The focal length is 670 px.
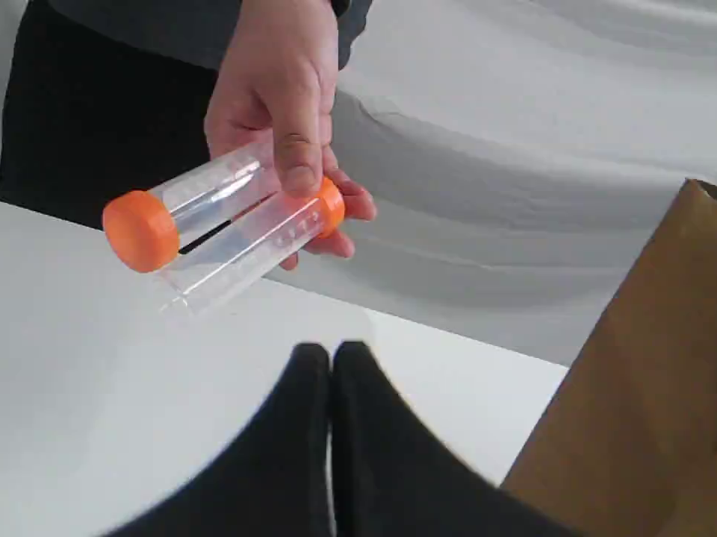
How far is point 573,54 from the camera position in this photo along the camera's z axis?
1.11 metres

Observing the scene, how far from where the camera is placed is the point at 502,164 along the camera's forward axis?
1.19 m

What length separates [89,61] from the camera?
0.66 metres

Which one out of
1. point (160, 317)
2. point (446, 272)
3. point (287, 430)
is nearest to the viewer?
point (287, 430)

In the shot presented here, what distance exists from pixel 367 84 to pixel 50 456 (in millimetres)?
835

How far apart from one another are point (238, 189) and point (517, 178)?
947 mm

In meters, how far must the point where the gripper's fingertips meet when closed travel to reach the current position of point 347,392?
0.03

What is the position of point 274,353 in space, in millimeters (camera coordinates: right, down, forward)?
(-75, 75, 601)

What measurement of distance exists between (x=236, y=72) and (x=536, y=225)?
1012 millimetres

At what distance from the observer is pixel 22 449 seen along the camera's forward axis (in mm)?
399

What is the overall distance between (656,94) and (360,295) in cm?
64.9

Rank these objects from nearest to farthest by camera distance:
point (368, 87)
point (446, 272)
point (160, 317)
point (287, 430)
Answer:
point (287, 430)
point (160, 317)
point (368, 87)
point (446, 272)

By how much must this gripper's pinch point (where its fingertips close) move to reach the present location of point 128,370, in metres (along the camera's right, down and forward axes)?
(-0.168, 0.054, 0.379)

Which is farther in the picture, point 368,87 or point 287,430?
point 368,87

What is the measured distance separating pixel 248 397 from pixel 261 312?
0.14 meters

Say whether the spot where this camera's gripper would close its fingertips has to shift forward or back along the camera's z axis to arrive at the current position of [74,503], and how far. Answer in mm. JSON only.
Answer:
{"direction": "forward", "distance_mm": 257}

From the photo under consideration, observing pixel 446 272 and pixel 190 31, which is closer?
pixel 190 31

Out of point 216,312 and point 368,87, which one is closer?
point 216,312

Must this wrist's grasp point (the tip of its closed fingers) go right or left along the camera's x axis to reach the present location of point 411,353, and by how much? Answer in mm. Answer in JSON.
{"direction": "right", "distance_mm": 58}

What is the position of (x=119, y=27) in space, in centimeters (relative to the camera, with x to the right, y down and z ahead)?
(-22.9, -23.1, 62.5)

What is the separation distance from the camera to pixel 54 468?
39.6 centimetres

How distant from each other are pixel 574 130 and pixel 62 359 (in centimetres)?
95.4

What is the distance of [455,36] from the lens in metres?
1.07

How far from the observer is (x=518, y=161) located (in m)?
1.19

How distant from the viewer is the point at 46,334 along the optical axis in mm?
504

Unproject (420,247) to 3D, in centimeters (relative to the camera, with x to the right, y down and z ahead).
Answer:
(12.0, -4.0, 132.1)

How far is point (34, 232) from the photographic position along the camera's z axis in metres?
0.64
